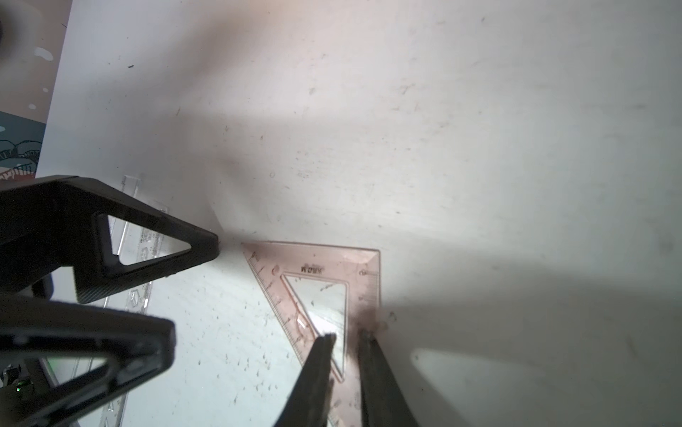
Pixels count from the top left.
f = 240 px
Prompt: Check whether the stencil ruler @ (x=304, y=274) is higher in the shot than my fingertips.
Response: Yep.

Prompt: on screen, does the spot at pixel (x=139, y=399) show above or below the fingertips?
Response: In the picture, the spot at pixel (x=139, y=399) is below the fingertips.

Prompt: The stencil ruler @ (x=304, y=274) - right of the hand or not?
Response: nope

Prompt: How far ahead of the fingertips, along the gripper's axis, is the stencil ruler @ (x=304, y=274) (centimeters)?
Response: 3.1 centimeters along the approach axis.

